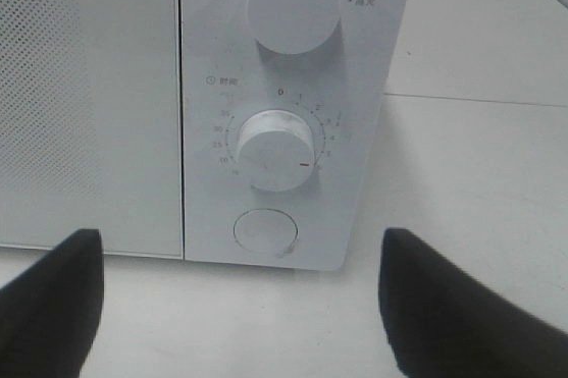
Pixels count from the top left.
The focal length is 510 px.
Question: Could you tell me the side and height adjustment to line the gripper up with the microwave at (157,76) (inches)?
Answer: Left: 1.5 inches, up: 0.4 inches.

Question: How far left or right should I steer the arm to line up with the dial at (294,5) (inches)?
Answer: Right: 0.9 inches.

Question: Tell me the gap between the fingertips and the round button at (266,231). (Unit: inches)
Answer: 6.7 inches.

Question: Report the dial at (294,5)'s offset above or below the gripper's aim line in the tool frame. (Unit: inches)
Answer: Up: 1.9 inches.

